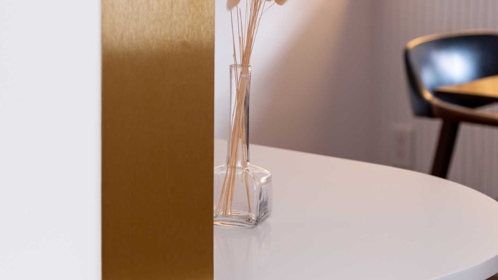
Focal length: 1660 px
the glass vase camera depth (m): 2.04
point (480, 142) camera depth (m): 4.20
point (1, 185) camera depth (m): 1.80
point (52, 96) camera depth (m): 1.76
